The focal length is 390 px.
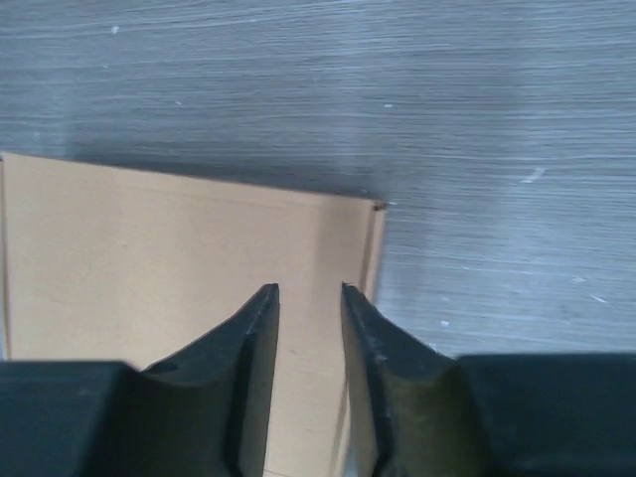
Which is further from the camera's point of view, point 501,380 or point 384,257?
point 384,257

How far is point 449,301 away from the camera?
26.8 centimetres

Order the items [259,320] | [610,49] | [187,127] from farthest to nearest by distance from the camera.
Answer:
[187,127] > [610,49] > [259,320]

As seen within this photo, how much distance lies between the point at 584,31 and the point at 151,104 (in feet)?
0.95

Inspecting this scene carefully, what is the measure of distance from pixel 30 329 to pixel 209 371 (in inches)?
11.05

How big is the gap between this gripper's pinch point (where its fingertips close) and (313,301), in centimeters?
7.5

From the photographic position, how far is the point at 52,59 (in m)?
0.31

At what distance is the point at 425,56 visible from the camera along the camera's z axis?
24.7 centimetres

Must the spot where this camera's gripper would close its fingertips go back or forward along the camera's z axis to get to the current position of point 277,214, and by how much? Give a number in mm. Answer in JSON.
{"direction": "forward", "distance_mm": 70}

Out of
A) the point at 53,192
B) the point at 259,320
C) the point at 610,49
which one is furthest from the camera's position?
the point at 53,192

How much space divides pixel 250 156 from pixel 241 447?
0.24 meters

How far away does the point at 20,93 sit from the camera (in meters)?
0.32

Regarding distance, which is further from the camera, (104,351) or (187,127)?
(187,127)

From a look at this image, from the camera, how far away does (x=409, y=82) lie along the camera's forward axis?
25.1 centimetres

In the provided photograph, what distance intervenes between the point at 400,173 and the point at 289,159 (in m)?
0.08

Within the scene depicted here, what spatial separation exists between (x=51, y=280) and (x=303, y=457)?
0.21 metres

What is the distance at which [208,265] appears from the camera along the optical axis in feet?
0.77

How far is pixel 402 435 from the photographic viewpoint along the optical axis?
5.7 centimetres

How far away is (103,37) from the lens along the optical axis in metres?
0.30

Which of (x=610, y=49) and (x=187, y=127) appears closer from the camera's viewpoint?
(x=610, y=49)

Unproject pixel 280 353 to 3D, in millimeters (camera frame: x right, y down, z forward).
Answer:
(-19, 66, 234)

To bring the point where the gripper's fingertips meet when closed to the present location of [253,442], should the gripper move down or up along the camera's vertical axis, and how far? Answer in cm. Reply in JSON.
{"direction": "down", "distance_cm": 2.7}

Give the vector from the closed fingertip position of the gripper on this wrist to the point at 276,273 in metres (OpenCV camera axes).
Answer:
(-0.018, 0.000, 0.075)

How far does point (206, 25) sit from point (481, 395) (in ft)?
1.02

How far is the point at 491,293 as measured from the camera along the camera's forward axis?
261 millimetres

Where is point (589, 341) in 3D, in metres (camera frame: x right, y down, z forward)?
(0.180, 0.064, 0.251)

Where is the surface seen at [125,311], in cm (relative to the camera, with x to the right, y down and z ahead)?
(-12.3, 4.5, 25.5)
